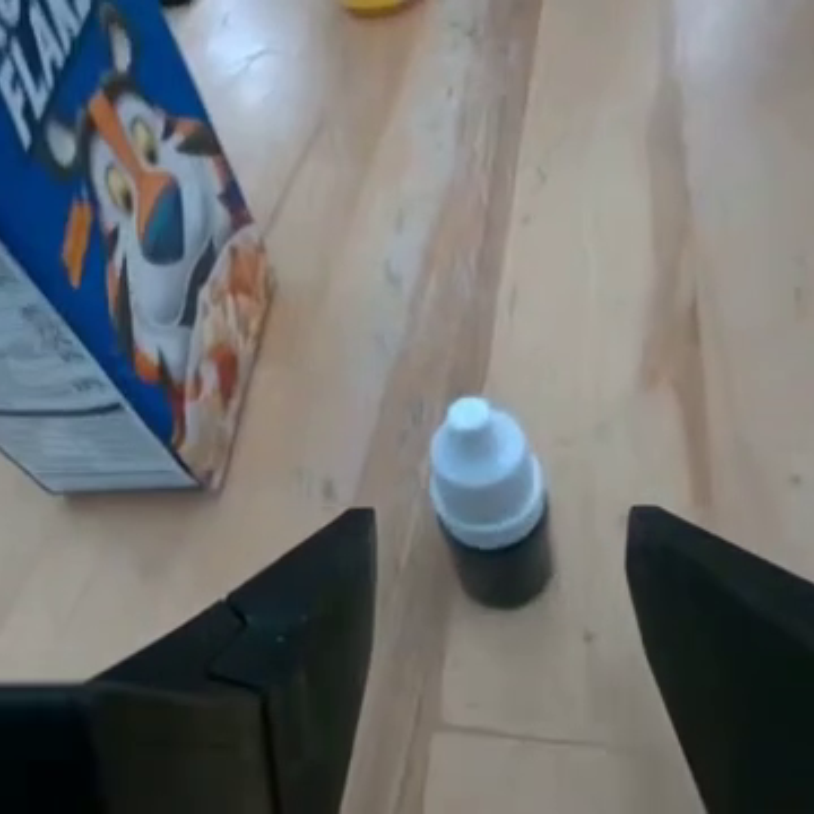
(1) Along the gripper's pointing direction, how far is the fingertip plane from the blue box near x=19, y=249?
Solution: 1.1 centimetres in the pointing direction.
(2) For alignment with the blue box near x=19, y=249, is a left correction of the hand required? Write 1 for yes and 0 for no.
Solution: 1
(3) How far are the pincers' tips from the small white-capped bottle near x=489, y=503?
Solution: 0.6 centimetres in a straight line.
